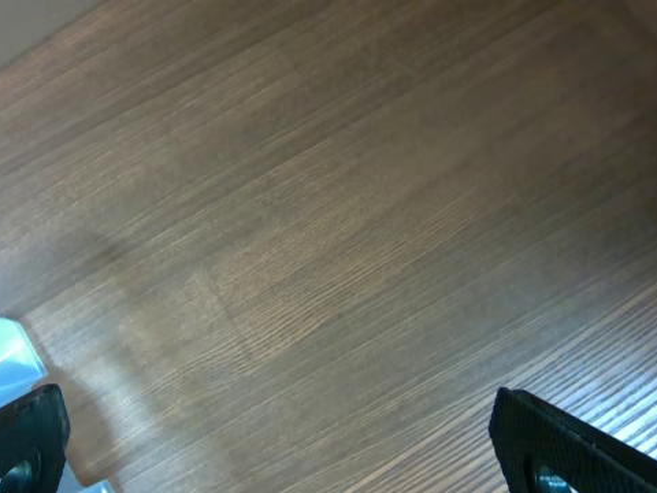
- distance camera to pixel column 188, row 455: 36.0 cm.
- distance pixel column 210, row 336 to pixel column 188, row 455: 9.9 cm.
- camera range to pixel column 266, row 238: 39.2 cm.
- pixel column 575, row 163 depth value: 40.5 cm.
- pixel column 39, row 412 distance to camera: 7.8 cm.
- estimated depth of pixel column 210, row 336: 37.7 cm.
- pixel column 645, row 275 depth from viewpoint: 38.8 cm.
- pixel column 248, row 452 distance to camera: 36.1 cm.
